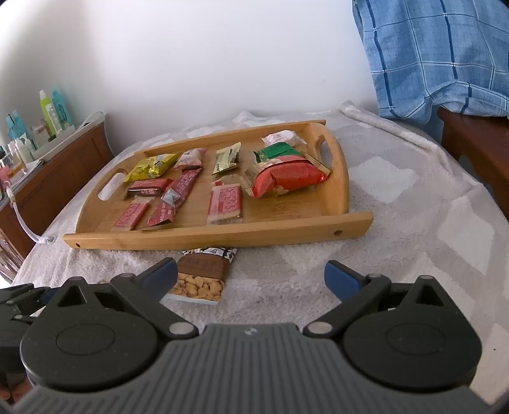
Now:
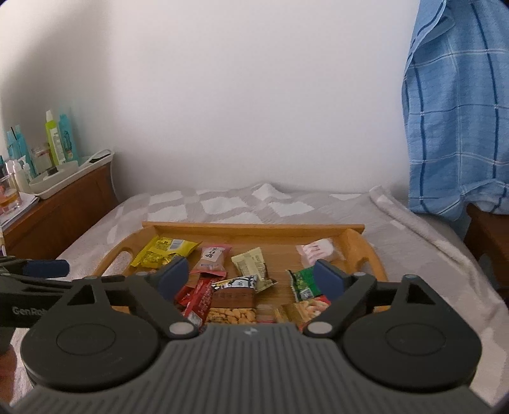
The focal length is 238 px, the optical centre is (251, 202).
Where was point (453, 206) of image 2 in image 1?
[420, 108]
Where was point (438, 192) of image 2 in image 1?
[406, 100]
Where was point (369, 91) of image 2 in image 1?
[325, 19]
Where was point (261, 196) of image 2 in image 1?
[238, 120]
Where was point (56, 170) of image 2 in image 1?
[55, 137]
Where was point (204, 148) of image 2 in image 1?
[184, 90]
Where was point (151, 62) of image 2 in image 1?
[129, 28]
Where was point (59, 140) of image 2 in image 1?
[55, 113]
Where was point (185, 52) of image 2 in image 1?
[157, 13]
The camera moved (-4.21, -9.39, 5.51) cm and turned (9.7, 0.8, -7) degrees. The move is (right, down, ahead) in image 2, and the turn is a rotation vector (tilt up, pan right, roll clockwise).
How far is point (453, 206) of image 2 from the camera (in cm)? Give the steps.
Match in image 1: (420, 108)
Lens distortion: too large to triangulate
Estimated depth: about 34.9 cm
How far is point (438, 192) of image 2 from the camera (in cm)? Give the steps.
Match in image 1: (406, 100)
Lens distortion: too large to triangulate
Estimated depth: about 41.0 cm
